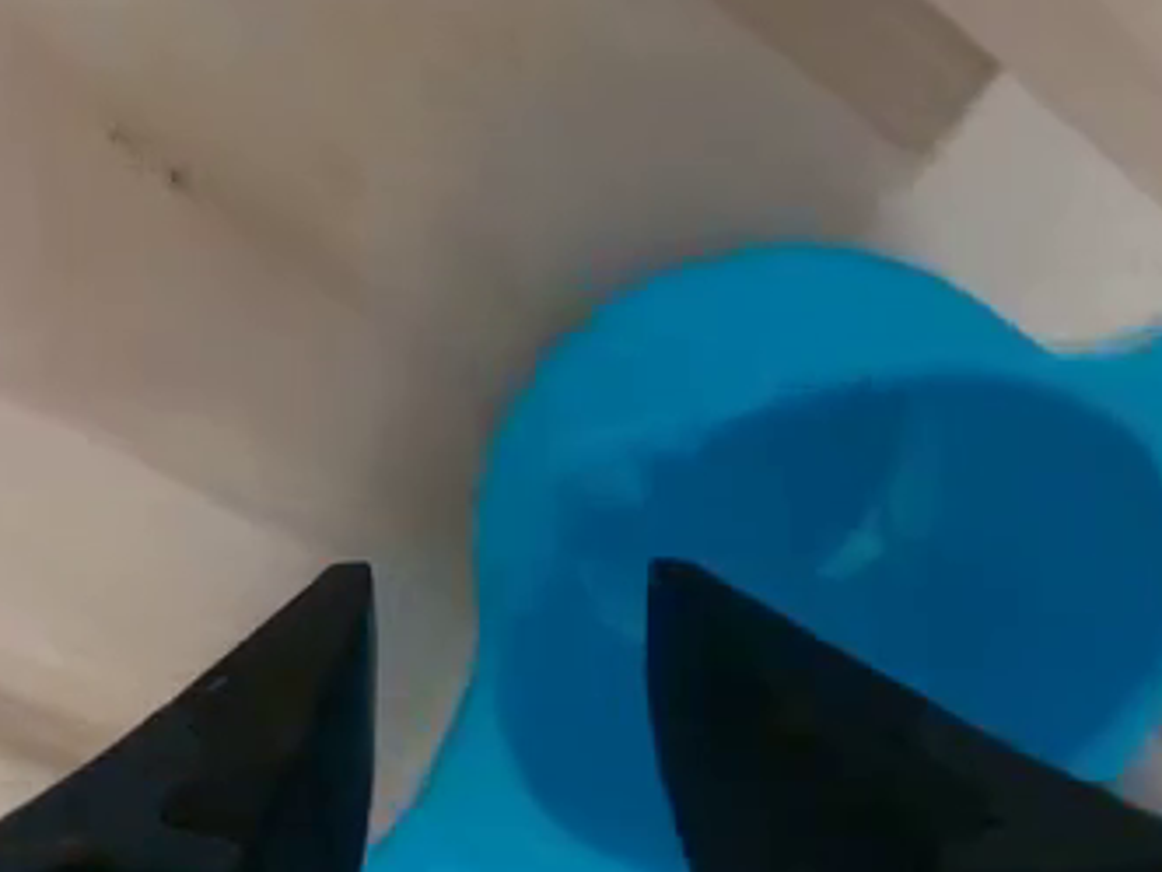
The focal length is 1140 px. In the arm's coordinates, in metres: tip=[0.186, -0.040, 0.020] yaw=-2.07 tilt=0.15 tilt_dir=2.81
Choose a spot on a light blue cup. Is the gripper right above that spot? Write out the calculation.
Light blue cup: at (883, 579)
Where the gripper would land: (495, 424)
Gap right in the picture: about 0.048 m
Gap up in the picture: about -0.017 m
Picture right, in the arm's axes = (cos(yaw), sin(yaw)) = (cos(-2.07), sin(-2.07)) = (-0.479, -0.878)
Picture up, in the arm's axes = (-sin(yaw), cos(yaw)) = (0.878, -0.479)
Move = gap right * picture right + gap up * picture up = 0.048 * (-0.479, -0.878) + (-0.017) * (0.878, -0.479) = (-0.038, -0.034) m
New position = tip + move = (0.186, -0.040) + (-0.038, -0.034) = (0.148, -0.074) m
Length of the move = sqrt((-0.038)^2 + (-0.034)^2) = 0.051 m
Lined up (within 0.02 m)? 0.051 >= 0.02, so no
